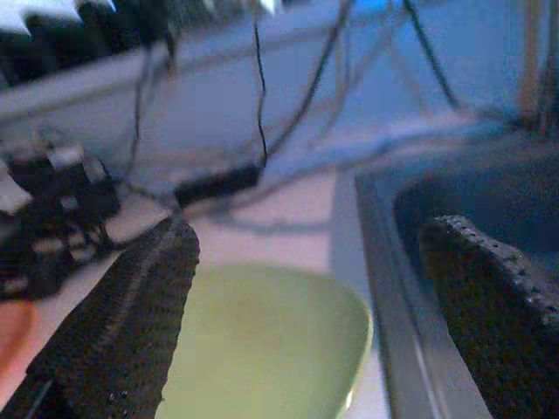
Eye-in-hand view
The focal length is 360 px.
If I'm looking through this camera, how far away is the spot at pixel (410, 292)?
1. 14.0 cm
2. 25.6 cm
2
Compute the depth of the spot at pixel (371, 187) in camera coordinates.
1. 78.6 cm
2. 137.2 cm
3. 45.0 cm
3
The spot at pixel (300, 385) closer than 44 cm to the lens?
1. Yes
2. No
1
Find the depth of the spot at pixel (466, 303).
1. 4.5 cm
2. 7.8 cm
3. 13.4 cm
2
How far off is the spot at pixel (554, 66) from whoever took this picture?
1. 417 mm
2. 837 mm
1
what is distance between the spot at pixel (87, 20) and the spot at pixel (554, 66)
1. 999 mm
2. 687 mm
2
